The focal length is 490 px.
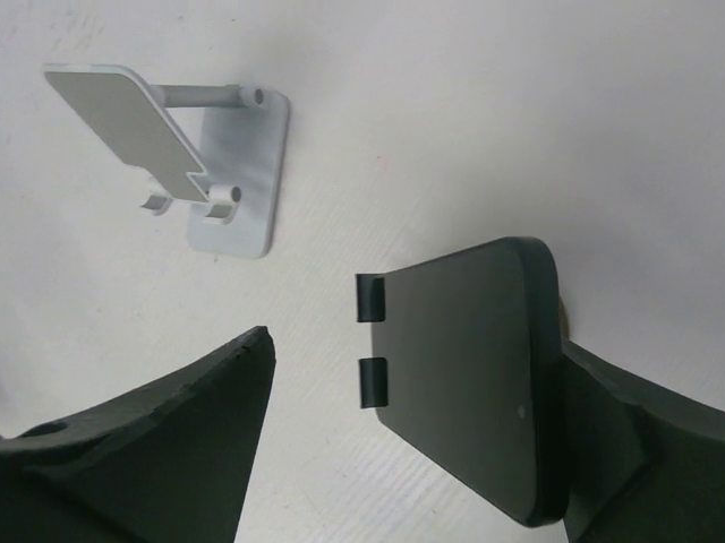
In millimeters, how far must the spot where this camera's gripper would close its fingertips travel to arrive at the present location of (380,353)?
91

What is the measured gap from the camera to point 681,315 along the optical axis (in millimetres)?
230

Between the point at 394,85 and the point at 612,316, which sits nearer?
the point at 612,316

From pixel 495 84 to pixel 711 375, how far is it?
190 millimetres

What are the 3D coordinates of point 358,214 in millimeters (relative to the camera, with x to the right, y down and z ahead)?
(-2, -35, 306)

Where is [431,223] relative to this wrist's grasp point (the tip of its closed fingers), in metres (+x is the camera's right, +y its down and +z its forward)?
(0.029, -0.047, 0.137)

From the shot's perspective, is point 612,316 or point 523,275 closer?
point 523,275

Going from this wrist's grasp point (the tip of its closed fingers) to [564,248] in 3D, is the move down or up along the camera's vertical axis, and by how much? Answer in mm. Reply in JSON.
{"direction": "up", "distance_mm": 32}

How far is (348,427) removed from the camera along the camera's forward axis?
11.98 inches

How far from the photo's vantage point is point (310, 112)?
322 mm

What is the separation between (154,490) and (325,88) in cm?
28.3

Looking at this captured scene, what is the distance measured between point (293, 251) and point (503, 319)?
0.220 metres

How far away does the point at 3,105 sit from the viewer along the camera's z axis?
0.453 m

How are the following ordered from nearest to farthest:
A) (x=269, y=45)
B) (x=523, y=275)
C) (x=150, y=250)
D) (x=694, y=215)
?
(x=523, y=275) < (x=694, y=215) < (x=269, y=45) < (x=150, y=250)

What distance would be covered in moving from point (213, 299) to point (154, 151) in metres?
0.116

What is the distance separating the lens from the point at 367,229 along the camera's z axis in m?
0.303

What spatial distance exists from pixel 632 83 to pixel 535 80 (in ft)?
0.164

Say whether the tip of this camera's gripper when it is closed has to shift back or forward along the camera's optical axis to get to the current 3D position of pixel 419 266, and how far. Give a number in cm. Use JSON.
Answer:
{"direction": "forward", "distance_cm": 3.7}

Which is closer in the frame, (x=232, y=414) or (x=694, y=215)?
(x=232, y=414)

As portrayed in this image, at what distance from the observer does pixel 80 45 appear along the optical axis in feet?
1.361

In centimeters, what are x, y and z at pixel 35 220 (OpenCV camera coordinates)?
(-27.2, -4.3, 43.1)

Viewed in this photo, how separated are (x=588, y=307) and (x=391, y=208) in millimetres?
126

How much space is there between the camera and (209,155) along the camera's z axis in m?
0.346

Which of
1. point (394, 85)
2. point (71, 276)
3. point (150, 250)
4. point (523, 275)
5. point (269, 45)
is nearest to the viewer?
point (523, 275)

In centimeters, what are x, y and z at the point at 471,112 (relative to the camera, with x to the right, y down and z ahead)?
(6.3, -9.2, 27.8)

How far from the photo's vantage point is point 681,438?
0.209 feet

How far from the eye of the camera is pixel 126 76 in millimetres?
225
